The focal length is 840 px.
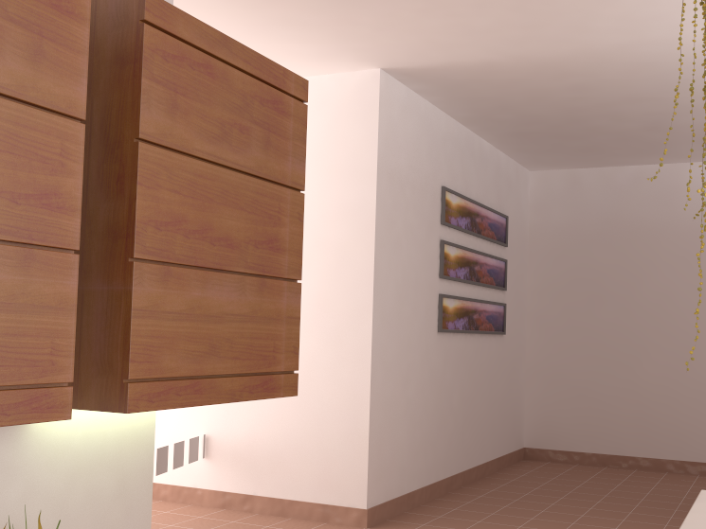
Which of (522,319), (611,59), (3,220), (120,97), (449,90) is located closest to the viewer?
(3,220)

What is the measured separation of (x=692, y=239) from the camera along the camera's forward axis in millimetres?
6614

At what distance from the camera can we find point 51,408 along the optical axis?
6.98ft

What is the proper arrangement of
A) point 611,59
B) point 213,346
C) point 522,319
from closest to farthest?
point 213,346, point 611,59, point 522,319

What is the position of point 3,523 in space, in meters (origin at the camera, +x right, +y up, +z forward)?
(-1.00, -0.74, 2.44)

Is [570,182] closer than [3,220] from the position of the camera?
No

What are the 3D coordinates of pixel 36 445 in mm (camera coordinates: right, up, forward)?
(-942, -541, 2549)

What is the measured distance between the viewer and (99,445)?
109 inches

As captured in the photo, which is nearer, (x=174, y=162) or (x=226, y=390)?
(x=174, y=162)

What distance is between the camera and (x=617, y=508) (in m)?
5.06

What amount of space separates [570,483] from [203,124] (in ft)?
14.3

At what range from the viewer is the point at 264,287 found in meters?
2.97

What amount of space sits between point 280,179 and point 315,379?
187 centimetres

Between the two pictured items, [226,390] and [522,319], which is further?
[522,319]

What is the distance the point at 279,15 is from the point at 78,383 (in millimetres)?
2165

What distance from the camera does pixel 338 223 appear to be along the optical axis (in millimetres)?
4689

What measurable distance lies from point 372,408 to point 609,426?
121 inches

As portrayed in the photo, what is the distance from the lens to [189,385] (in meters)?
2.60

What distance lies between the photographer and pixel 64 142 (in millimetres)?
2182

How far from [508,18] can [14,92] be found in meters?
2.45

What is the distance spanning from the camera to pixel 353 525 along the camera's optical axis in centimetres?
448

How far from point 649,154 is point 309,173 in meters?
3.06

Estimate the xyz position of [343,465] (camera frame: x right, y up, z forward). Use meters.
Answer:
(-0.05, -1.09, 4.55)
